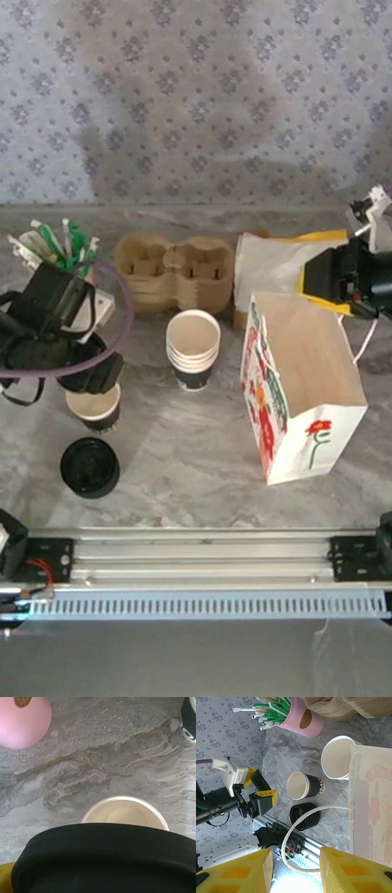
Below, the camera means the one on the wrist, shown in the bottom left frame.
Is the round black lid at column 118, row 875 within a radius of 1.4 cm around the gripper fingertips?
no
